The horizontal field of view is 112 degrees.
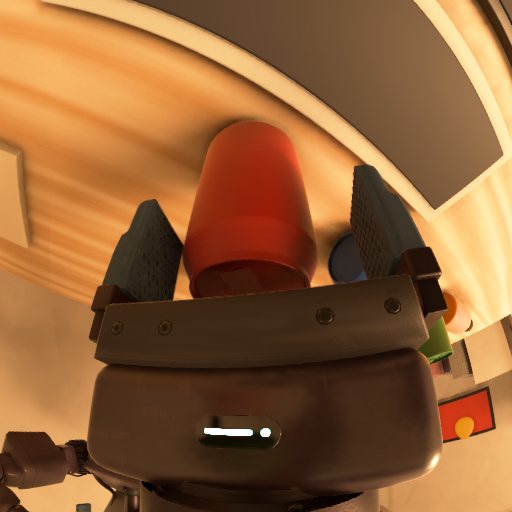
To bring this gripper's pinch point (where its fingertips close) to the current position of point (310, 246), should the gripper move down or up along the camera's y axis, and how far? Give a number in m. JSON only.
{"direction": "down", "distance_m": 0.020}

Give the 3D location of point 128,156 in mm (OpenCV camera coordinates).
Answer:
(-103, -81, 185)

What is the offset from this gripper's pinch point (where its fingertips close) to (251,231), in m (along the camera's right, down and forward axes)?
(-0.002, 0.014, -0.030)

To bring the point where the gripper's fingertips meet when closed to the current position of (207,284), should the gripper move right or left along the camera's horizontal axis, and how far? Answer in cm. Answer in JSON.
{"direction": "left", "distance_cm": 2.2}

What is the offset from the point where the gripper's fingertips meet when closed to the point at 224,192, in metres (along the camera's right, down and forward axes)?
(-0.014, -0.004, -0.017)

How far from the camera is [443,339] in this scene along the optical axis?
0.858 ft

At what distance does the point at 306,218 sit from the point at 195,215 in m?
0.051

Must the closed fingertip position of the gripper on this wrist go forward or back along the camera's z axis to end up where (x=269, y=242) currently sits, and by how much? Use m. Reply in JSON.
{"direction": "back", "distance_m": 0.030}

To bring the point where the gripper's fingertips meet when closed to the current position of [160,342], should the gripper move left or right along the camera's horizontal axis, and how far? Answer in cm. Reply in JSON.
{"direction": "left", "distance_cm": 2.7}

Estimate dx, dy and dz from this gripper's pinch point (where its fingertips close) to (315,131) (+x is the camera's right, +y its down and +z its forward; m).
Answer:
(0.043, -0.067, 0.044)

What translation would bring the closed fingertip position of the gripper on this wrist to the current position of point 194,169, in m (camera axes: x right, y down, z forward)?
(-0.050, -0.046, 0.071)

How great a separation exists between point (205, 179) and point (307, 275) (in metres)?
0.072

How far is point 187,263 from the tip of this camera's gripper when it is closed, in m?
0.044

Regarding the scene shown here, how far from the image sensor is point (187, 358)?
0.062 meters

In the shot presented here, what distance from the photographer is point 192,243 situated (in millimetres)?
108

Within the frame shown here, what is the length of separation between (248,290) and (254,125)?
0.103 meters

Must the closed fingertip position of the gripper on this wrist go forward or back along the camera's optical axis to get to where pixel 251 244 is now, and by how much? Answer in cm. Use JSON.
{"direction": "back", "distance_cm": 3.1}

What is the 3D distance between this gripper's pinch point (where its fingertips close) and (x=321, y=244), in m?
0.162

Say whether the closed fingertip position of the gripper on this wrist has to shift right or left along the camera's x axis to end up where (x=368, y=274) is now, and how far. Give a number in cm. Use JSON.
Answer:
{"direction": "right", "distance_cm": 4.9}

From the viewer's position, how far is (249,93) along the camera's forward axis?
0.151 metres
